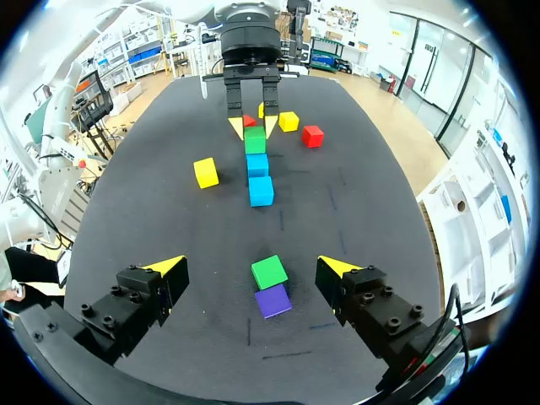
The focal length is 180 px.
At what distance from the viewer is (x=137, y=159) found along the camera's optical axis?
0.999 ft

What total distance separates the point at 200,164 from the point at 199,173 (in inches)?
0.73

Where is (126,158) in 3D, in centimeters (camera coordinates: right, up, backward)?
(-29.3, 8.6, -30.9)

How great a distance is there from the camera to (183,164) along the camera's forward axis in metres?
0.30

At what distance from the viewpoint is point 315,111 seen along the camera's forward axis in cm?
40.5

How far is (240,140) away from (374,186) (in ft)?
0.88

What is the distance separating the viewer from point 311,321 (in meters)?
0.17

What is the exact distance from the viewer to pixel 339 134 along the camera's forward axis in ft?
1.17

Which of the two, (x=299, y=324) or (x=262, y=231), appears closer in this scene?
(x=299, y=324)

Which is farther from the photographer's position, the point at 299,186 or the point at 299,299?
the point at 299,186

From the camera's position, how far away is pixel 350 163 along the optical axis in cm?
30.7

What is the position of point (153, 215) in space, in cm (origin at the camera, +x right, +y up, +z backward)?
(-15.9, -2.9, -23.8)

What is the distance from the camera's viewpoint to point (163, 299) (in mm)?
65

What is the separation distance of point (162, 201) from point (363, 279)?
27.5 cm

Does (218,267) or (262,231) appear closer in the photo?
(218,267)

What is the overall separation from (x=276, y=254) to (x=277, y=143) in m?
0.21

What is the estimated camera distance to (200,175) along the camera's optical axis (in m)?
0.24

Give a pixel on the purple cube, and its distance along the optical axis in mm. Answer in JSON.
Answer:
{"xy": [272, 300], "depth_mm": 156}
